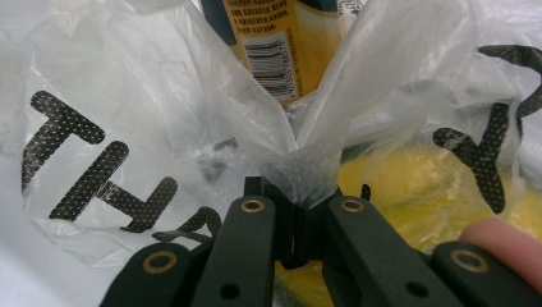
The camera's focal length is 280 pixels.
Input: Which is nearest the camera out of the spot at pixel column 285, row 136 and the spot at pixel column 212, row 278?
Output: spot at pixel column 212, row 278
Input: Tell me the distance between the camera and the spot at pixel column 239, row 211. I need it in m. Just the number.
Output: 0.071
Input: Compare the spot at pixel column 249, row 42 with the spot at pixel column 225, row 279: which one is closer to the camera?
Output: spot at pixel column 225, row 279
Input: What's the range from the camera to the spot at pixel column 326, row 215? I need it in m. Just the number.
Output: 0.075
